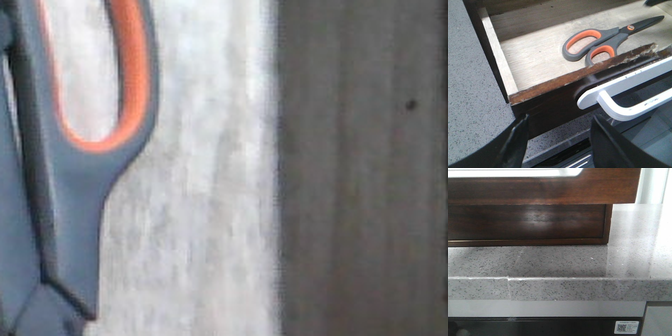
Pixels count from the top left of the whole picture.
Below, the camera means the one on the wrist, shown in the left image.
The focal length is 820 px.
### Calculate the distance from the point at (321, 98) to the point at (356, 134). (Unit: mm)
17 millimetres

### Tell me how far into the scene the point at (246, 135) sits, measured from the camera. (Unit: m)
0.232 metres

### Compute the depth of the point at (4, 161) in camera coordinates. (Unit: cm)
18.0 centimetres

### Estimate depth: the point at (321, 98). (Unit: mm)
249 millimetres

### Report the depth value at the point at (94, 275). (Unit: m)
0.190 metres

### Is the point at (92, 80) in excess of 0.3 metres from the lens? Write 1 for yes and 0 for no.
0

